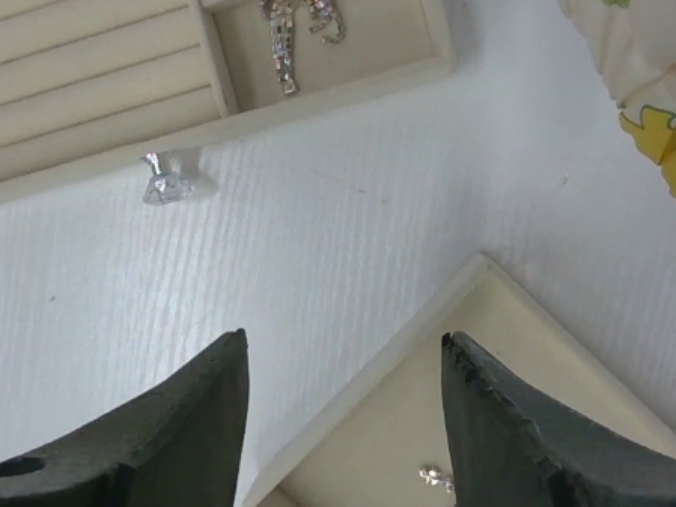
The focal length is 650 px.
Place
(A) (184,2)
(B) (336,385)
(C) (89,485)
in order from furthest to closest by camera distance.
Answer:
1. (B) (336,385)
2. (A) (184,2)
3. (C) (89,485)

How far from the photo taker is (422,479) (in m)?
0.260

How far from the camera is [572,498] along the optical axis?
62 mm

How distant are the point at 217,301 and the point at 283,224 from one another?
0.042m

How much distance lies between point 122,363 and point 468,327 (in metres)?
0.144

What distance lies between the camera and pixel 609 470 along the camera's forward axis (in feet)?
0.233

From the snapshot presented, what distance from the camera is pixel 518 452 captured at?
0.266ft

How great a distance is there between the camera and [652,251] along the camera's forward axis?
0.796ft

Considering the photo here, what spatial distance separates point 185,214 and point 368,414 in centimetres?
10.9

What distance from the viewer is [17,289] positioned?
27.6 centimetres

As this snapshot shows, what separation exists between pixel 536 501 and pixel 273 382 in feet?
0.662

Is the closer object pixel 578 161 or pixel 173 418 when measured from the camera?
pixel 173 418

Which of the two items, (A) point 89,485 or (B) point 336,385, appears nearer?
(A) point 89,485

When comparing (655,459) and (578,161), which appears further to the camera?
(578,161)

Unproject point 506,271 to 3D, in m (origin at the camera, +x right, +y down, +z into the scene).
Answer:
(0.065, 0.007, 0.250)

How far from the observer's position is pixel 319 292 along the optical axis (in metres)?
0.260

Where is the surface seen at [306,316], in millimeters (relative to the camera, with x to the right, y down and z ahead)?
(-13, 26, 262)

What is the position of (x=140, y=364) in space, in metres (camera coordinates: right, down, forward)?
(-0.083, 0.047, 0.273)

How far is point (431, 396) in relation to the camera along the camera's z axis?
25.5cm

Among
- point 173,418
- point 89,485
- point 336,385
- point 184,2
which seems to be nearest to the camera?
point 89,485

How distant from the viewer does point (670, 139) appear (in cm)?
12.7

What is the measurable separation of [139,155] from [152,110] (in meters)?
0.018

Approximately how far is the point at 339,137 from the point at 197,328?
97mm
